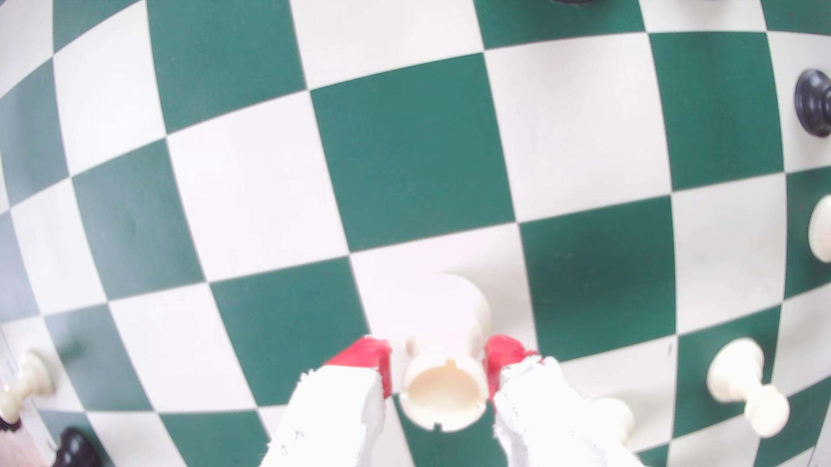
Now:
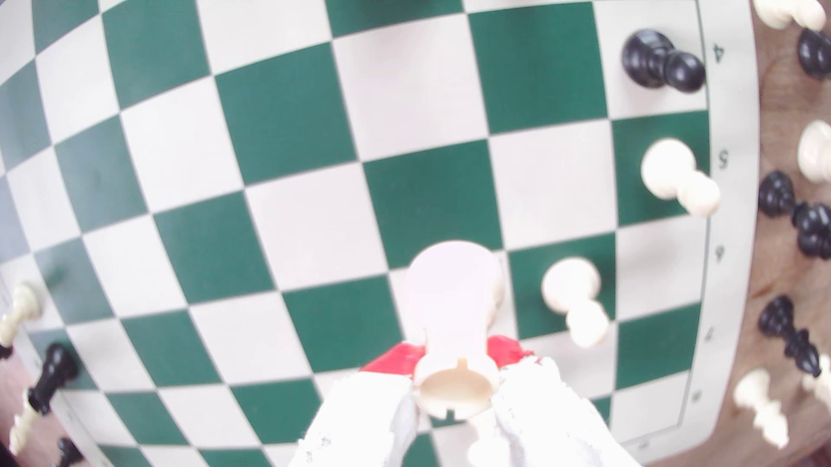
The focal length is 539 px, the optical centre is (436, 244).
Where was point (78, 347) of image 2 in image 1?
[102, 438]
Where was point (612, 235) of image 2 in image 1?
[777, 309]
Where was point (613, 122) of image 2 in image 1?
[788, 176]
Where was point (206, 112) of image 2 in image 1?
[296, 143]
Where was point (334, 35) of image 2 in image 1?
[486, 46]
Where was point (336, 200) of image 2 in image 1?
[480, 274]
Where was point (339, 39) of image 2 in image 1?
[493, 51]
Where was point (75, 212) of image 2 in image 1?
[100, 270]
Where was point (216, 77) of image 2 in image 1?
[312, 92]
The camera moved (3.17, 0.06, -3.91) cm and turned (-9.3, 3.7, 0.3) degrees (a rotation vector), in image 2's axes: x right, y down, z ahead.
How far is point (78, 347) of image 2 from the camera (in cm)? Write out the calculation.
In image 1: (102, 438)
Lens distortion: too large to triangulate
Estimated depth ≈ 18.1 cm
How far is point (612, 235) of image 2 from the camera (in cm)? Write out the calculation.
In image 1: (777, 309)
Lens distortion: too large to triangulate
Estimated depth ≈ 16.7 cm
